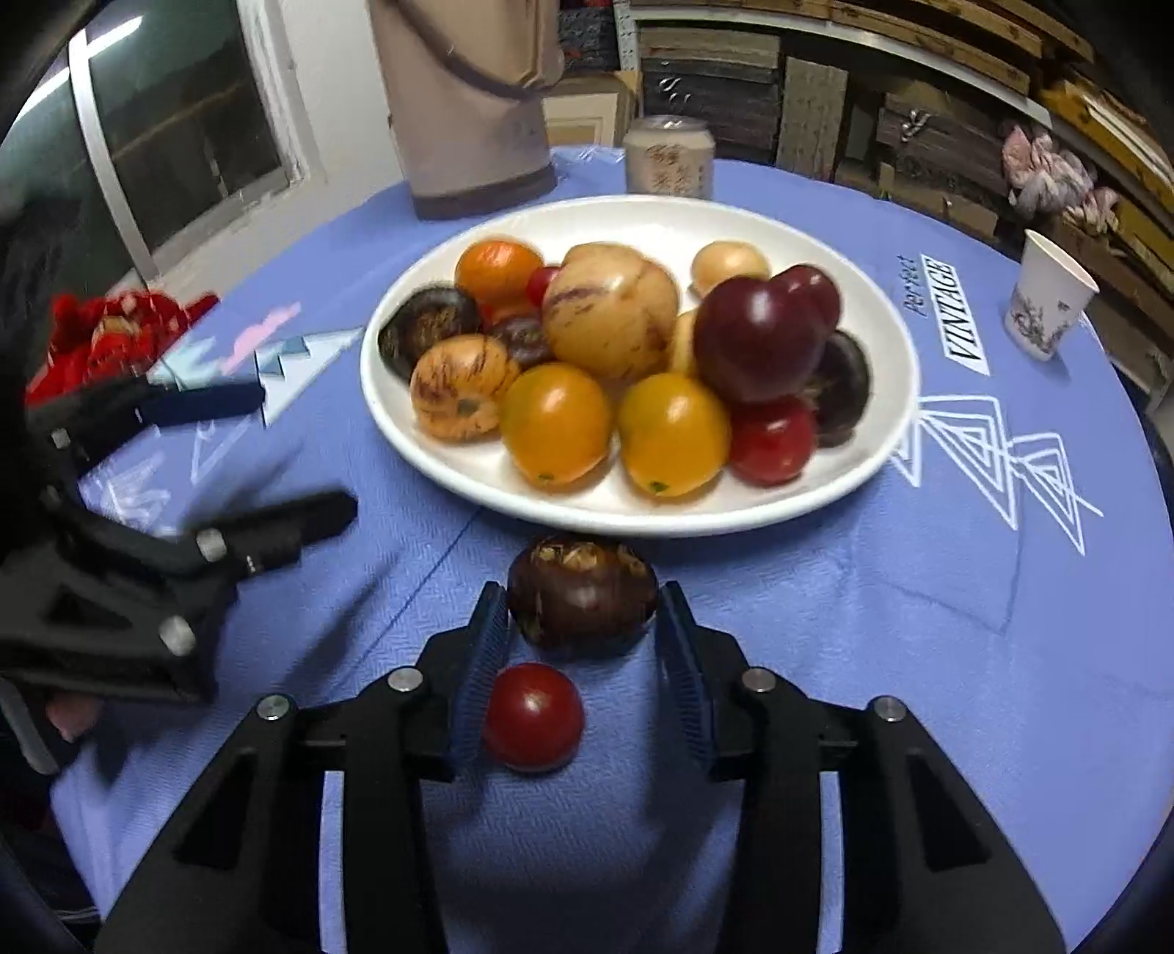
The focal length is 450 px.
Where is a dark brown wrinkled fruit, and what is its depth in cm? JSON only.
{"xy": [580, 597], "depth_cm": 11.3}
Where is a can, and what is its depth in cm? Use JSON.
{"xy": [666, 150], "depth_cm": 23.4}
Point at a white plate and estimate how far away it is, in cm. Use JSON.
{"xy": [666, 230], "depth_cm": 25.9}
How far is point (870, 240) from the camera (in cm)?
28.8
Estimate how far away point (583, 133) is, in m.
1.01
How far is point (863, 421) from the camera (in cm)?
15.2
